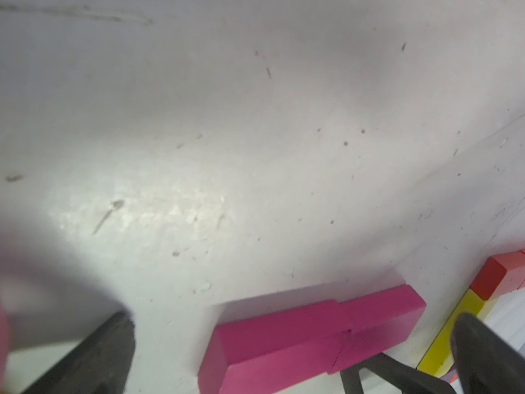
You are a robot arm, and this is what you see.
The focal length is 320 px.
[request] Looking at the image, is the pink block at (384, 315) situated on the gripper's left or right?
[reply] Right
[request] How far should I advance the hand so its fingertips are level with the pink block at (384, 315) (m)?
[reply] 0.045 meters
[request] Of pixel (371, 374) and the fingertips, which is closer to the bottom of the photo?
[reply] Pixel (371, 374)
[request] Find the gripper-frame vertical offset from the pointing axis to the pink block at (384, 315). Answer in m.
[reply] 0.052 meters down
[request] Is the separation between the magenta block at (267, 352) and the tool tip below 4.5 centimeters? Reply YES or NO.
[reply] YES
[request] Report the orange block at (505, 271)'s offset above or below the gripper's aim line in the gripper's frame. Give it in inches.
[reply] 3.7 inches down
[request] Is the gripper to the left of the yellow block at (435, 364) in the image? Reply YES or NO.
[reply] YES
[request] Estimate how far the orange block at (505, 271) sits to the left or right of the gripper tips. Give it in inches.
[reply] 6.1 inches to the right
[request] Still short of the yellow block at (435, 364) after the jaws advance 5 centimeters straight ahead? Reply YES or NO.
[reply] YES
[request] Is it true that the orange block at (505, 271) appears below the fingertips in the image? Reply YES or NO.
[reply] NO
